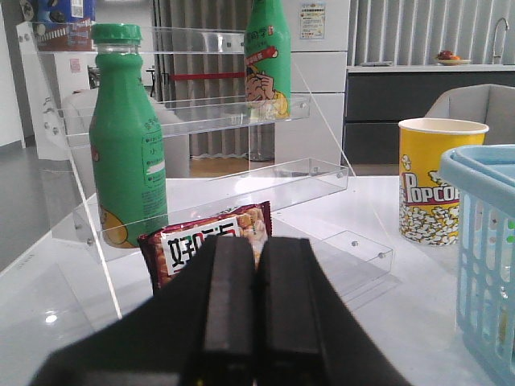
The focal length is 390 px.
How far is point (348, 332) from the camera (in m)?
0.073
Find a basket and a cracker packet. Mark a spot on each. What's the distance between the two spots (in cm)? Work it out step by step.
Basket: at (487, 242), depth ~ 33.6 cm
Cracker packet: at (184, 246), depth ~ 35.9 cm
Difference in the image plane ~ 26.0 cm
Depth difference = 35.9 - 33.6 = 2.3 cm
Total distance = sqrt(difference in the image plane**2 + depth difference**2) = sqrt(26.0**2 + 2.3**2) = 26.1 cm
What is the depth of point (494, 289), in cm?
33.4
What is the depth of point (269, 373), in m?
0.068
